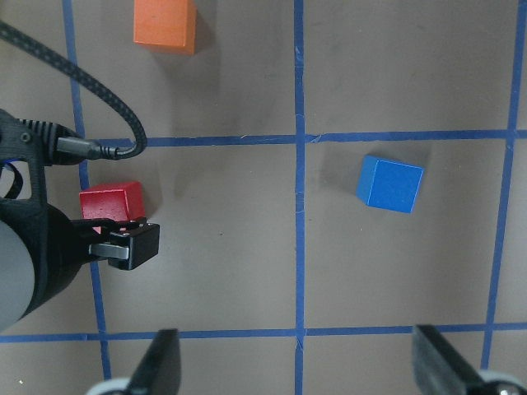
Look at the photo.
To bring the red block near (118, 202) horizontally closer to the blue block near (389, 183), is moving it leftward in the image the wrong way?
yes

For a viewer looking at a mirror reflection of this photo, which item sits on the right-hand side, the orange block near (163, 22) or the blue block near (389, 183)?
the orange block

